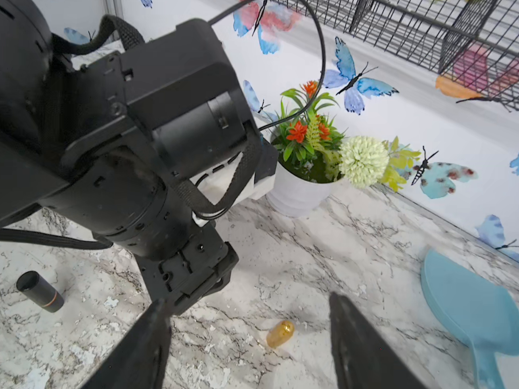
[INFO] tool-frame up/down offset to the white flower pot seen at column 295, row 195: 12.9 cm down
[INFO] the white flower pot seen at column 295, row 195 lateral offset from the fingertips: 7.4 cm right
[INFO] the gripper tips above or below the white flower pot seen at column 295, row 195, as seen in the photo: below
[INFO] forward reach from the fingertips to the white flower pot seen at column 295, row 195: 26.8 cm
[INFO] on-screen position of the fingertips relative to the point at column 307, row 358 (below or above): above
